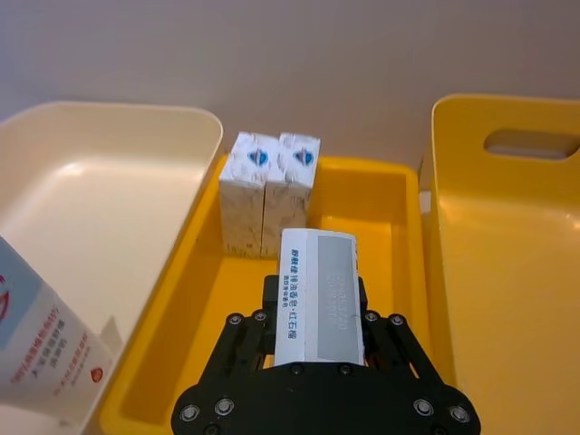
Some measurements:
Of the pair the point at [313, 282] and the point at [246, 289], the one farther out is the point at [246, 289].
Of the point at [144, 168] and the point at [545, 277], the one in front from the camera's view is the point at [545, 277].
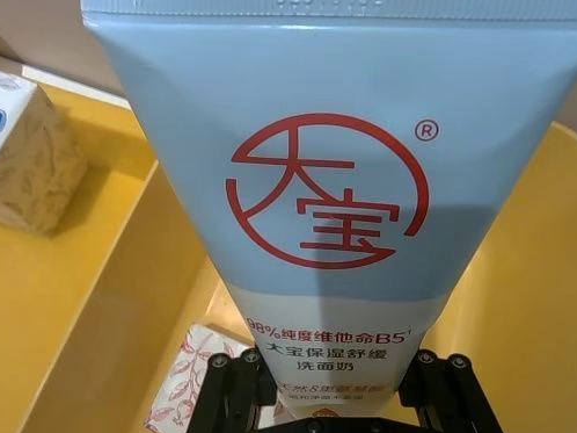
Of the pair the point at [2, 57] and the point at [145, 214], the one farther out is the point at [2, 57].
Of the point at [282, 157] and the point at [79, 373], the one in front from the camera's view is the point at [282, 157].
